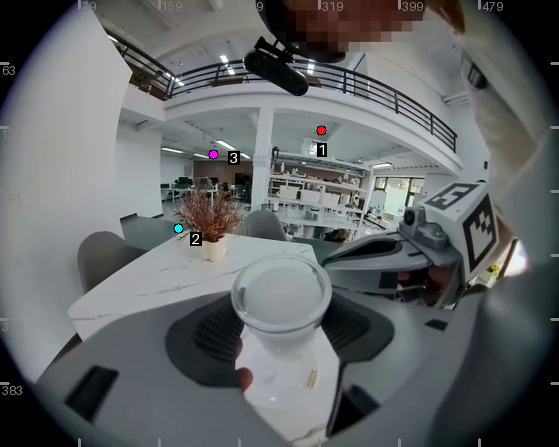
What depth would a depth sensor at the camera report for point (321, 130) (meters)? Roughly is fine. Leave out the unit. 2.9
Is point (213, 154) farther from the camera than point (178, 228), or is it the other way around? point (213, 154)
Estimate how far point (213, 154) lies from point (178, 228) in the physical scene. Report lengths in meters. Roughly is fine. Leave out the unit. 3.8
